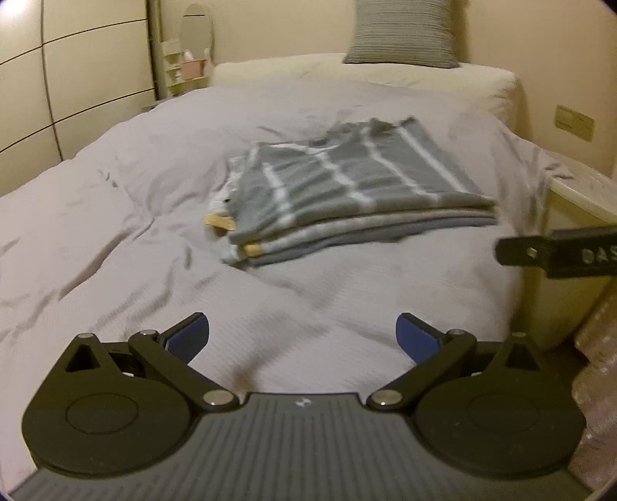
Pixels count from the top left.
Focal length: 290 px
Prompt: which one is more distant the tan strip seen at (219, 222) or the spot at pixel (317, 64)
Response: the spot at pixel (317, 64)

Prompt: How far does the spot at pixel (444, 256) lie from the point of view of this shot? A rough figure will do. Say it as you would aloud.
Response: two hundred forty-seven millimetres

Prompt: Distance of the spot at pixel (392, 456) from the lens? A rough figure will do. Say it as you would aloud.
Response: forty-three millimetres

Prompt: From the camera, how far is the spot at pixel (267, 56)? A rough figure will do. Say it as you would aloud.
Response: one thousand two hundred fifteen millimetres

